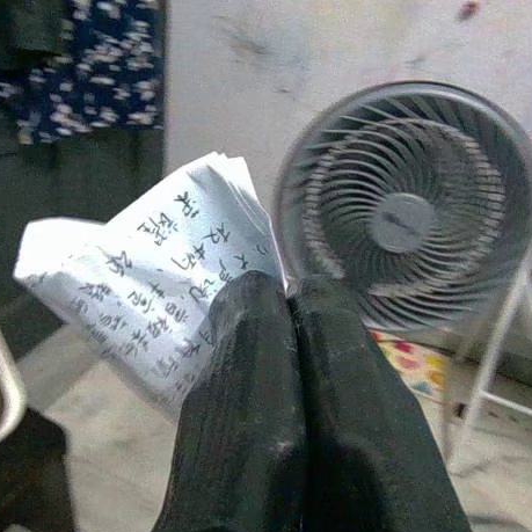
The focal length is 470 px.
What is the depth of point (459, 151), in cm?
45.2
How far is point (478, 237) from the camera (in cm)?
47.1
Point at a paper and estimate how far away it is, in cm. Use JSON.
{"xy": [135, 281], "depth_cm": 10.3}
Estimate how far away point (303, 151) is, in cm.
47.7
